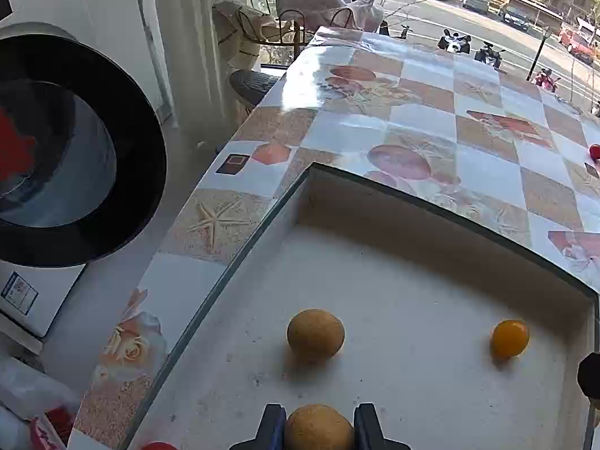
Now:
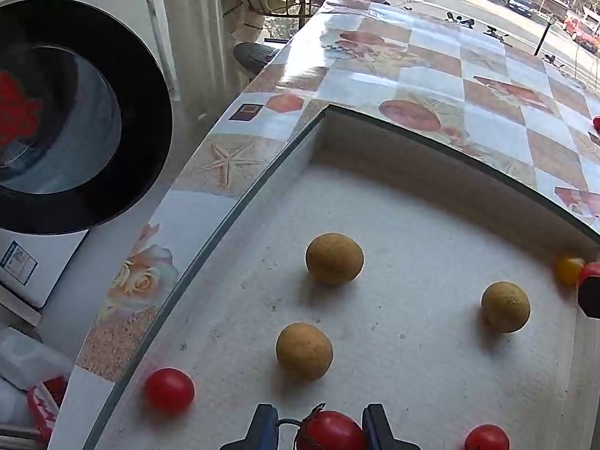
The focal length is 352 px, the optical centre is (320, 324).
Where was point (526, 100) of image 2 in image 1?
[521, 133]
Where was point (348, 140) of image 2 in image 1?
[334, 199]
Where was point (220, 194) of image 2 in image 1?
[206, 259]
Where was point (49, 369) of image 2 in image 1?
[51, 399]
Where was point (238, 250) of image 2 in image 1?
[222, 323]
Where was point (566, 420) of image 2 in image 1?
out of view
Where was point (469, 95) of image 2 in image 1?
[461, 134]
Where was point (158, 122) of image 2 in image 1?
[152, 160]
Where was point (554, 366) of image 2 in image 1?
[538, 427]
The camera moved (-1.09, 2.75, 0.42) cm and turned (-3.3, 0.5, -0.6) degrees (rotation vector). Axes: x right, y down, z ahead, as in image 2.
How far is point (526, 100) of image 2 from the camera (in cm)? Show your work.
In image 1: (521, 133)
Lens distortion: too large to triangulate
Depth by eye ~ 28.5 cm
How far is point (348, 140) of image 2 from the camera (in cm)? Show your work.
In image 1: (334, 199)
Lens distortion: too large to triangulate
Depth by eye ~ 20.9 cm
